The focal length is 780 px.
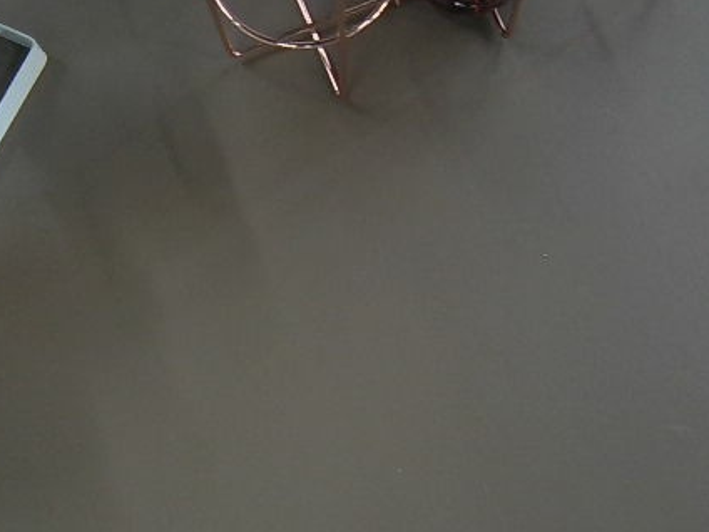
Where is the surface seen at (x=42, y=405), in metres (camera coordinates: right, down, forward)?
(-0.152, 0.068, 0.376)

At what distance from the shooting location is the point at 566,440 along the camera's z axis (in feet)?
1.188

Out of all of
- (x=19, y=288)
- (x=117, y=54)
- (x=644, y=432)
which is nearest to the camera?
(x=644, y=432)

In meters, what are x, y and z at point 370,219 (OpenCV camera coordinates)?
(0.008, -0.023, 0.394)

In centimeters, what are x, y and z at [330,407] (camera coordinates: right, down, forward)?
(-1.2, 6.8, 37.0)

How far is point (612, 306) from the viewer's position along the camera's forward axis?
0.378 meters

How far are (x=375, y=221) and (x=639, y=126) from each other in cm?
14.4

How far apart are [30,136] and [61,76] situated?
0.121 ft

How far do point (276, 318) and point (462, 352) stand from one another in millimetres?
92

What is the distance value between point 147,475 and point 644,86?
317 millimetres

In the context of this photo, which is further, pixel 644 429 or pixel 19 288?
pixel 19 288

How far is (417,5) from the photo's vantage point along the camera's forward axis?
42.3 centimetres

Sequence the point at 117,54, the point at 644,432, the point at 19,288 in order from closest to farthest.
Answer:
the point at 644,432
the point at 19,288
the point at 117,54

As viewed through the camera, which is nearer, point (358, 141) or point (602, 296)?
point (602, 296)

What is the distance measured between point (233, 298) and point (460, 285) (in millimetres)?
113

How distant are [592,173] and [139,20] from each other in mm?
254

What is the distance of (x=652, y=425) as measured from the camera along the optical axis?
1.190 ft

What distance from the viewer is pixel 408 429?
0.366 m

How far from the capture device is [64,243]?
0.397 meters

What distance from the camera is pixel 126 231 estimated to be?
397 mm

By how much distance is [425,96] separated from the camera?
410mm

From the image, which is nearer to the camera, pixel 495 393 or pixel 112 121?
pixel 495 393

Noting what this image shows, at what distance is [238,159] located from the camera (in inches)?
15.95
